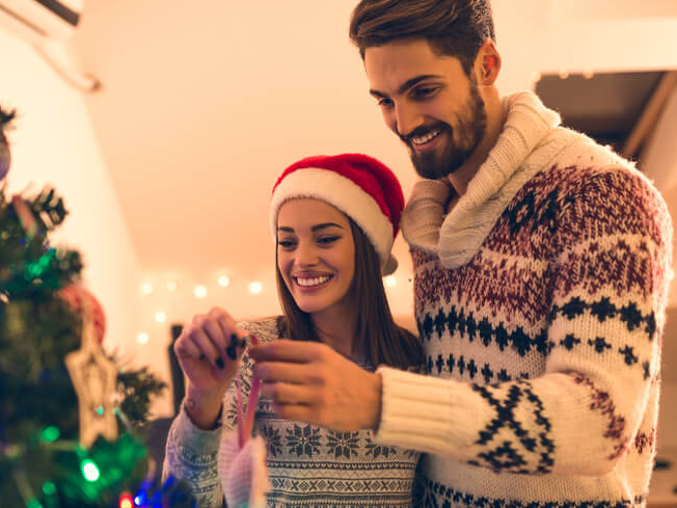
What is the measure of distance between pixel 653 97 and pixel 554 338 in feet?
10.3

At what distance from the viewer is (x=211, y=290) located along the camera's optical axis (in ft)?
13.7

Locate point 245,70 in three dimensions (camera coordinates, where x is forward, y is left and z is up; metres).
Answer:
(3.12, 0.40, 0.79)

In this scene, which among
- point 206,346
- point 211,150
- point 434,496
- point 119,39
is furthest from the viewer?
point 211,150

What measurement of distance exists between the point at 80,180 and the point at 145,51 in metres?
0.65

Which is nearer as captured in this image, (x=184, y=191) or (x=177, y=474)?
(x=177, y=474)

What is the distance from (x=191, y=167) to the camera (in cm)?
360

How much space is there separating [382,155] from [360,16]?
98.4 inches

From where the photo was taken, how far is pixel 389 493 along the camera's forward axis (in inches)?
42.6

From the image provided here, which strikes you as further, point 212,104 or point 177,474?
point 212,104

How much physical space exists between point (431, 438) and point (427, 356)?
368 millimetres

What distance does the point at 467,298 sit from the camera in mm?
1053

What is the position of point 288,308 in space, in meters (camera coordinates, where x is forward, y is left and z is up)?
(1.23, 0.09, -0.09)

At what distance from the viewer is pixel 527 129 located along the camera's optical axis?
106 cm

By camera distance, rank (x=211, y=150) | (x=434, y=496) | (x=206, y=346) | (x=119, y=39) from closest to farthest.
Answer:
(x=206, y=346), (x=434, y=496), (x=119, y=39), (x=211, y=150)

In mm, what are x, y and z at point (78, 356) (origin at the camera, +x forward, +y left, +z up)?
(509, 186, -74)

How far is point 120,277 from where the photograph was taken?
3.80 m

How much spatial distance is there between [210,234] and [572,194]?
3208 millimetres

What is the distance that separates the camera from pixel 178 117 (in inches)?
131

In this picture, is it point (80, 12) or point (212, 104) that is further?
point (212, 104)

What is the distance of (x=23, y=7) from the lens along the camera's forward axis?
2100 mm

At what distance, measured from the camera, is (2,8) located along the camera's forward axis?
2.11 meters

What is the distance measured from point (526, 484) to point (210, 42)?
2445 millimetres
